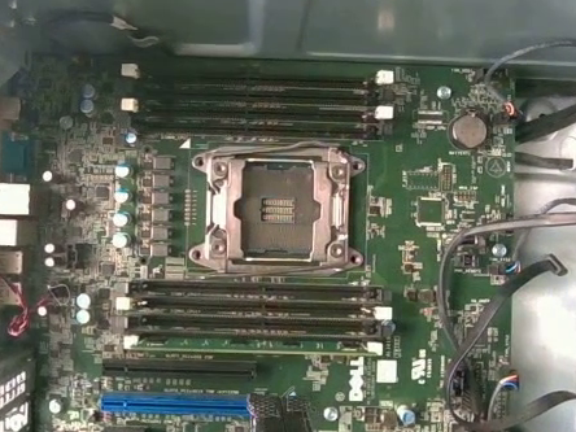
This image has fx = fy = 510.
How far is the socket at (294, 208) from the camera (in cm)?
30.5
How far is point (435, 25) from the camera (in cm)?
25.9
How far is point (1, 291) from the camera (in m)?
0.29
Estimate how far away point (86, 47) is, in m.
0.30
